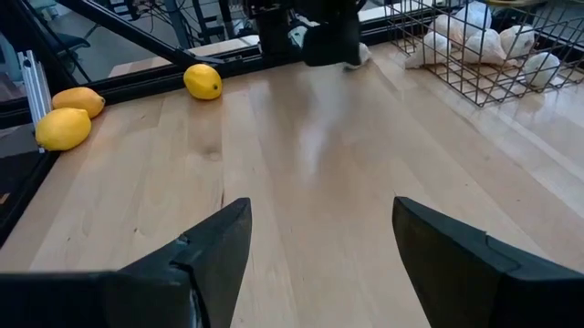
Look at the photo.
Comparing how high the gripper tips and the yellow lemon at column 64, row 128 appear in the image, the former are lower.
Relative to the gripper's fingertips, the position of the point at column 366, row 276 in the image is lower.
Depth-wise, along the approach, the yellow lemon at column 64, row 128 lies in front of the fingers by 11in.
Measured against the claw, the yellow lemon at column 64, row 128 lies left.
